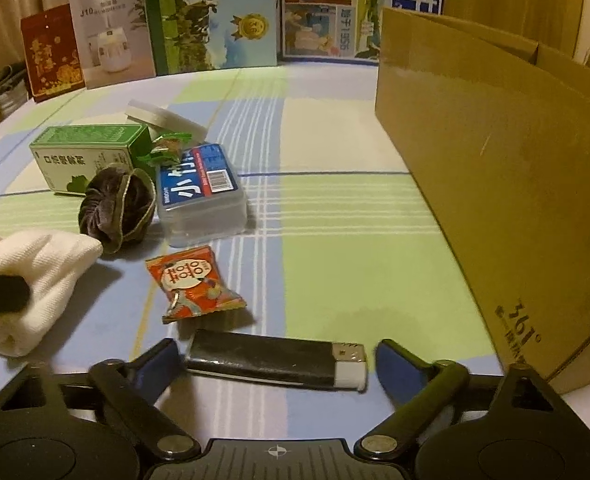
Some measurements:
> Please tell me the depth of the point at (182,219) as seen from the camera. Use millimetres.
Looks like 204 millimetres.
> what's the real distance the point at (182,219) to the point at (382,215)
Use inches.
The distance is about 5.3 inches.
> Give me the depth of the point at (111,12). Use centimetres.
40.8 centimetres or so.
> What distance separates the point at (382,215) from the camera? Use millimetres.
The camera is 240 millimetres from the point at (382,215).
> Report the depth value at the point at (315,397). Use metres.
That's 0.142 metres.
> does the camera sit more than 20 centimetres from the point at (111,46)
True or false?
true
